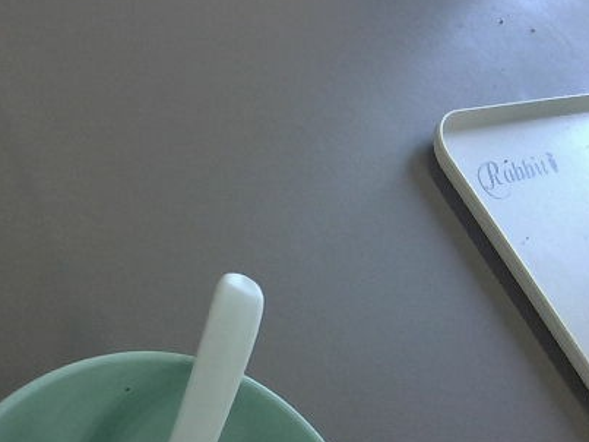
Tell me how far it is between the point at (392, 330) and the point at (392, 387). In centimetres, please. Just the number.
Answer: 3.1
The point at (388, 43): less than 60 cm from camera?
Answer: Yes.
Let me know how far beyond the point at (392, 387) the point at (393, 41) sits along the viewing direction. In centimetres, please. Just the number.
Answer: 16.7
